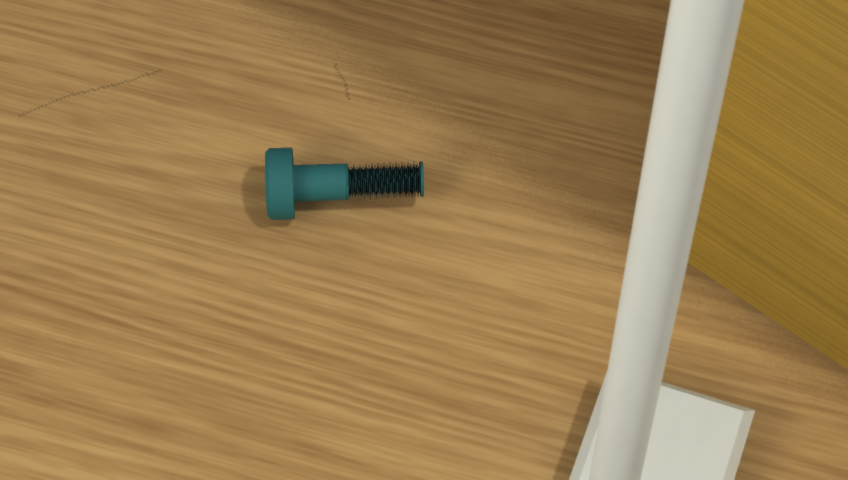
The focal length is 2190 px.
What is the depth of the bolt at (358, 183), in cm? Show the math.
Real size ≈ 3.3 cm
Edges: (265, 183), (423, 183)
Apparent size = 423 - 265 = 158 px
Distance from the camera = focal length × real size / apparent size = 2190 × 3.3 / 158 = 45.7 cm
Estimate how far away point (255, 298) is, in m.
0.454
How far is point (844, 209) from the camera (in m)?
0.408
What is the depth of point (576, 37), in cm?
49.2
